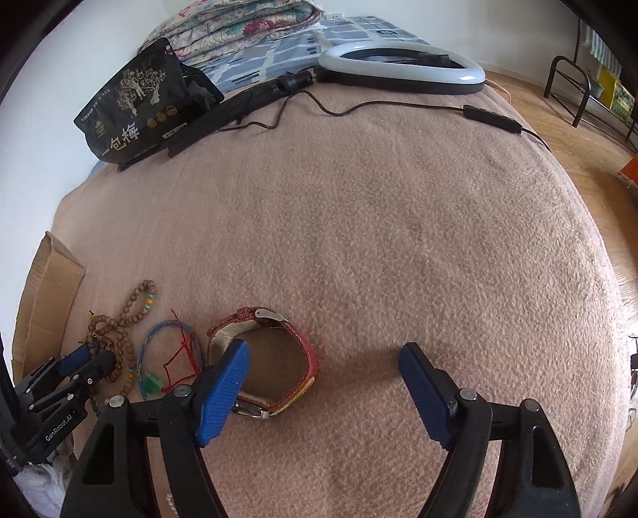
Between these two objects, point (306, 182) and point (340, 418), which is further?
point (306, 182)

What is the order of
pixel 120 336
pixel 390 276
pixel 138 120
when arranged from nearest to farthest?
pixel 390 276, pixel 120 336, pixel 138 120

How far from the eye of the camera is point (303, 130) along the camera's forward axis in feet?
0.68

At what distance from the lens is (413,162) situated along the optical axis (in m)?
0.17

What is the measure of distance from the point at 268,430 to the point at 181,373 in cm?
7.0

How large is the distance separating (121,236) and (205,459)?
249 millimetres

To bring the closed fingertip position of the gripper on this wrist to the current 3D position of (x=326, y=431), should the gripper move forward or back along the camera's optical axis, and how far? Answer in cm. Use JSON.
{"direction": "back", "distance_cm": 2.2}

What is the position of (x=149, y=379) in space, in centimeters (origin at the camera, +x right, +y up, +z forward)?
(-12.6, -7.6, 13.5)

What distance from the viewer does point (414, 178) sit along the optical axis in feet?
0.52

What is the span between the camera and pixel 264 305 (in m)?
0.14

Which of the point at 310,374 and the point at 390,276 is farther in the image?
the point at 390,276

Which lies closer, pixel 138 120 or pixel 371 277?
pixel 371 277

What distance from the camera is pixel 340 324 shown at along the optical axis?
129 mm

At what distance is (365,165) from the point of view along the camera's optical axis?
0.17 metres

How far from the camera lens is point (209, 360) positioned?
123mm

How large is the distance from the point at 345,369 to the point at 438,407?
5.8cm

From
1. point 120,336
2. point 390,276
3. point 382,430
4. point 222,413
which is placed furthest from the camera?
point 120,336

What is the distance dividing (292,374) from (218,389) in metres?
0.05

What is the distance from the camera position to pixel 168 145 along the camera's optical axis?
231 millimetres

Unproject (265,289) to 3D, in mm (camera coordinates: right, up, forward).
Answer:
(-34, -8, 146)

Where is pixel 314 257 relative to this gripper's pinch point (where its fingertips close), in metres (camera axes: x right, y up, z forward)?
(-0.005, 0.048, 0.019)

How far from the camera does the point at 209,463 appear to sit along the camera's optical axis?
0.351 ft

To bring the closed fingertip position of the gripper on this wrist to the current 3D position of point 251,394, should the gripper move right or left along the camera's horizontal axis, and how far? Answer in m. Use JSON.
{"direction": "left", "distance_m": 0.040}

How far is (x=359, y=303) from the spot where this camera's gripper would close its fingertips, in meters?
0.03

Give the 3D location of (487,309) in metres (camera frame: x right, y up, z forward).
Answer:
(0.094, -0.019, 0.114)

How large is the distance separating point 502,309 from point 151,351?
0.24 meters

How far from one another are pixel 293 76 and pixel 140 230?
0.27 m
